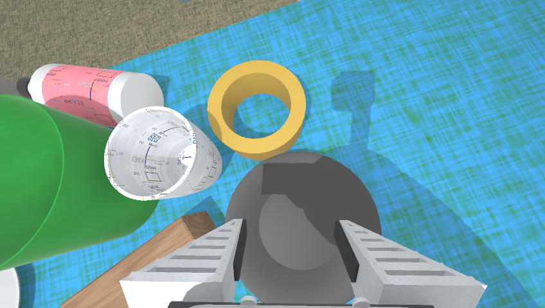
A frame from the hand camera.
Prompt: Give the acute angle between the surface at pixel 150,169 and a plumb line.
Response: approximately 5 degrees

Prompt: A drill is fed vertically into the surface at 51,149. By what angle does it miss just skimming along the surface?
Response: approximately 0 degrees

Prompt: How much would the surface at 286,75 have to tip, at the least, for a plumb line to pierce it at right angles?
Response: approximately 0 degrees

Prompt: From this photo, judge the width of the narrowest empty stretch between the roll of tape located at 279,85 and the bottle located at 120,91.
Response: approximately 0.08 metres

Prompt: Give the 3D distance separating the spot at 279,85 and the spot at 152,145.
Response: approximately 0.15 metres

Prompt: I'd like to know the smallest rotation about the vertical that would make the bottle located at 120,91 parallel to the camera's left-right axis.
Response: approximately 10 degrees

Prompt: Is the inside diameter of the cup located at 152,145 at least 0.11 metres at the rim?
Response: no

